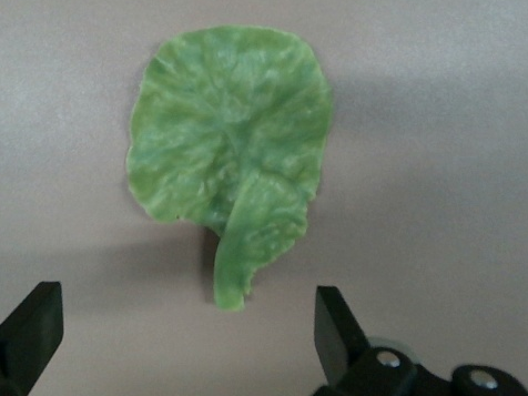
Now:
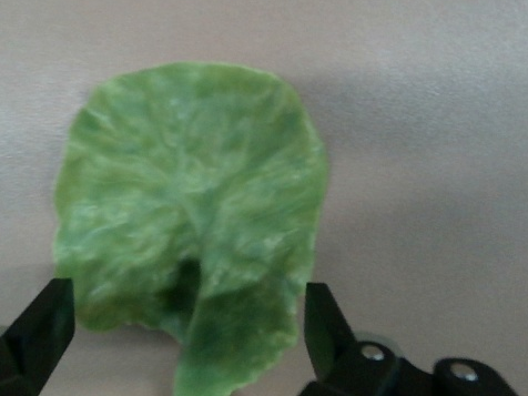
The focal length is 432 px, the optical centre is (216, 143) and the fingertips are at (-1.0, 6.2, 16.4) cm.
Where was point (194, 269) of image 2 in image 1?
[231, 179]
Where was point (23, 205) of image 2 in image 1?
[106, 130]
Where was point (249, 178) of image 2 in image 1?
[274, 112]
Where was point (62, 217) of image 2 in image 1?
[135, 139]
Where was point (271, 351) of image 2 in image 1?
[286, 238]
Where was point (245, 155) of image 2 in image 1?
[272, 96]
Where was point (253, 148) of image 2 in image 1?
[278, 90]
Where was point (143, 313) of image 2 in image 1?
[193, 211]
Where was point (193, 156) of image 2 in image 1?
[233, 96]
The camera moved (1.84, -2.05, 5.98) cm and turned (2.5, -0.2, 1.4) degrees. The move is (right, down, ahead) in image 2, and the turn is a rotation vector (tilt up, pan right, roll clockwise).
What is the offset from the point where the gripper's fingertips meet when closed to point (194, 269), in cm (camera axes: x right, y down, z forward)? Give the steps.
Same point in image 1: (231, 179)
Lens distortion: small
Without the rotation = (231, 179) rotated by (-2.5, 0.2, -1.4) degrees = (234, 198)
Shift in y = 198 - 269 = -71 px
Pixels from centre = 198 - 143 = 55 px
Depth = (focal length × move down - pixels from centre × move ahead) / shift = (432 × (-2.05) - 55 × 5.98) / (-71) = (-885.6 - 328.9) / (-71) = -1214.5 / (-71) = 17.1 cm
Right of the camera = (x - centre x) × depth / focal length = (194 - 216) × 17.1 / 432 = -0.9 cm
Down from the camera = (y - centre y) × depth / focal length = (269 - 143) × 17.1 / 432 = 5.0 cm
Offset = (right, down, depth) - fingertips = (-0.9, 5.0, 17.1) - (-1.0, 6.2, 16.4) = (0.1, -1.2, 0.7) cm
Between the fingers? maybe
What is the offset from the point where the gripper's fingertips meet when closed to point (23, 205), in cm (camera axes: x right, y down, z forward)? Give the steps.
Same point in image 1: (106, 130)
Lens distortion: small
Without the rotation = (106, 130) rotated by (-2.5, 0.2, -1.4) degrees = (108, 152)
Shift in x = 108 - 23 = 85 px
Pixels from centre = 108 - 216 = -108 px
Depth = (focal length × move right - pixels from centre × move ahead) / shift = (432 × 1.84 - (-108) × 5.98) / 85 = (794.88 - (-645.84)) / 85 = 1440.72 / 85 = 16.9 cm
Right of the camera = (x - centre x) × depth / focal length = (23 - 216) × 16.9 / 432 = -7.6 cm
Down from the camera = (y - centre y) × depth / focal length = (205 - 143) × 16.9 / 432 = 2.4 cm
Offset = (right, down, depth) - fingertips = (-7.6, 2.4, 16.9) - (-1.0, 6.2, 16.4) = (-6.6, -3.8, 0.5) cm
Between the fingers? no
